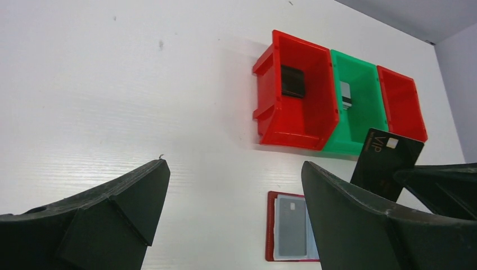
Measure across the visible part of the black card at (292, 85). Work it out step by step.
True span: about 6.0 cm
Endpoints: (292, 67), (293, 97)
Span in the image = sqrt((293 - 292)^2 + (97 - 67)^2) = 30 px
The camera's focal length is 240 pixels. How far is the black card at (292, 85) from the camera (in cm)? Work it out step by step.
Distance = focal length * true span / span in the image = 240 * 6.0 / 30 = 48.0 cm
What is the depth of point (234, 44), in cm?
44.5
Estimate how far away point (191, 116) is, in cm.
37.4
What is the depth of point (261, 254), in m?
0.36
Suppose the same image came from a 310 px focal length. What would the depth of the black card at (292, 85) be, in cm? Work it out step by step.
Distance = focal length * true span / span in the image = 310 * 6.0 / 30 = 62.0 cm
